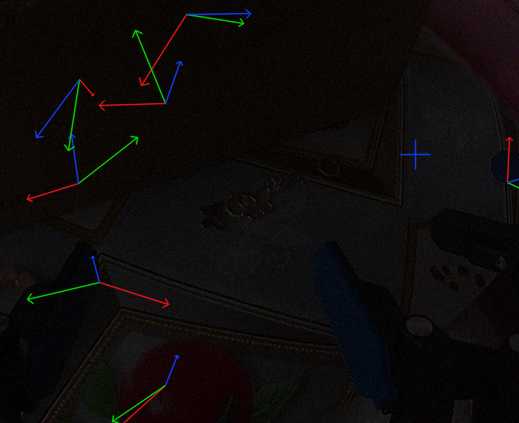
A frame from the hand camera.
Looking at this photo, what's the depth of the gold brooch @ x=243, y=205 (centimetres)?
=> 18.5 centimeters
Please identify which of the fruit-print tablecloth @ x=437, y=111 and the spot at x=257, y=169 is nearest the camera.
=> The spot at x=257, y=169
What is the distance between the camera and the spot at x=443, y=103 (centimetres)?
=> 24.1 centimeters
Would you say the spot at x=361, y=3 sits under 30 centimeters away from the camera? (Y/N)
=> Y
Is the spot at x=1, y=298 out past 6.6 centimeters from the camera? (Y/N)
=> Y
